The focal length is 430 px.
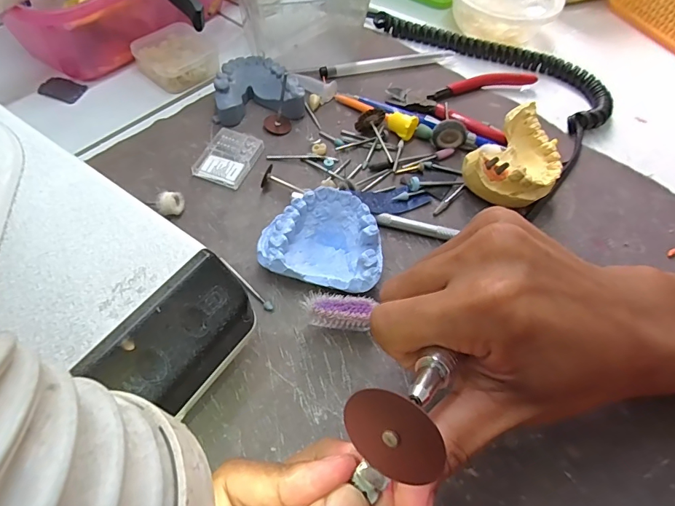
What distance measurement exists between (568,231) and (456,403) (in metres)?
0.189

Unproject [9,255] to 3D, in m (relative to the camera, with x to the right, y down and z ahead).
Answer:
(-0.134, 0.001, 0.171)

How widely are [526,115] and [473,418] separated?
22.6 centimetres

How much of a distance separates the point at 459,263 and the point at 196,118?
0.245 m

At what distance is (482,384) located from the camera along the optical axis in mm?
162

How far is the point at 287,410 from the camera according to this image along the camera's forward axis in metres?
0.215

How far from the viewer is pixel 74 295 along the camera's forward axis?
0.541ft

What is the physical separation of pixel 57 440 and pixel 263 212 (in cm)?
21.8

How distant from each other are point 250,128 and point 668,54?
0.424 metres

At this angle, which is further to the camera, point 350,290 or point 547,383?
point 350,290

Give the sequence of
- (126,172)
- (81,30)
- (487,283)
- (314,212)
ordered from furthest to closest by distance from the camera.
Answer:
1. (81,30)
2. (126,172)
3. (314,212)
4. (487,283)

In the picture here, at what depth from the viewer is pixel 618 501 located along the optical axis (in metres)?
0.207

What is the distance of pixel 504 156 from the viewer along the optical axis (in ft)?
0.984

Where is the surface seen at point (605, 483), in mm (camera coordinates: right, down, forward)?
(127, 109, 210)

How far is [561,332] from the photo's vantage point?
0.494 ft

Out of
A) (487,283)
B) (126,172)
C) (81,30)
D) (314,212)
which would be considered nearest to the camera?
(487,283)

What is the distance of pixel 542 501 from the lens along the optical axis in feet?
0.669

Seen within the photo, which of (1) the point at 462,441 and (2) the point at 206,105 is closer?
(1) the point at 462,441

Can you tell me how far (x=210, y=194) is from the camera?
0.283m

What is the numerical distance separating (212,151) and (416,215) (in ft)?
0.490

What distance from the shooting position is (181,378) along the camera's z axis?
0.173 m

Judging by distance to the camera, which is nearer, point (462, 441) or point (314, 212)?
point (462, 441)

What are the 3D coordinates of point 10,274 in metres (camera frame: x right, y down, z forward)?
(-0.130, 0.008, 0.167)
